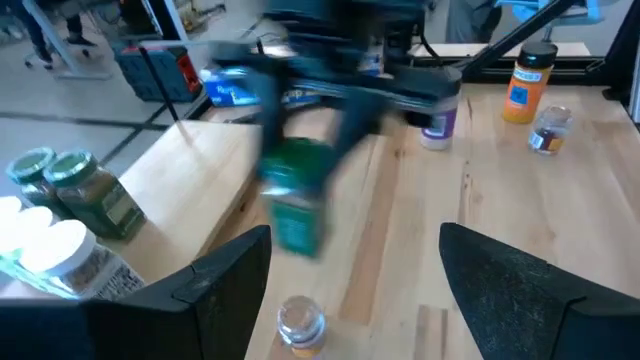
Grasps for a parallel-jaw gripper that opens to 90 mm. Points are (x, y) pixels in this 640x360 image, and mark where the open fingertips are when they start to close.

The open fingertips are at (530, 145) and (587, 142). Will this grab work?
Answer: No

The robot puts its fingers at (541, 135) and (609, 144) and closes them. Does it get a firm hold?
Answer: No

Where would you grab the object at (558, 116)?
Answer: [[523, 133], [577, 130]]

